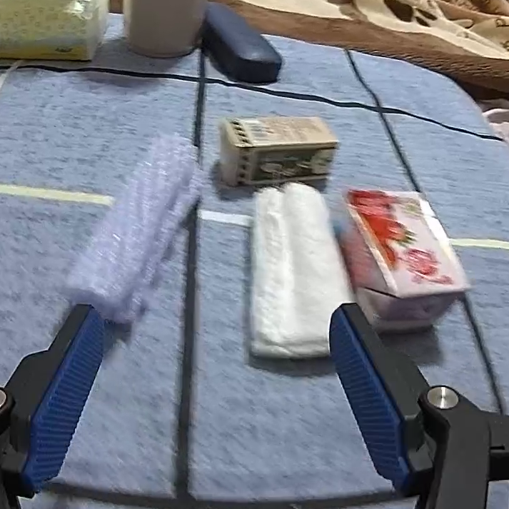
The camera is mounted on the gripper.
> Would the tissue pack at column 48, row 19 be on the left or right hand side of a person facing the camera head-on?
right
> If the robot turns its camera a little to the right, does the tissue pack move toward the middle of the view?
no
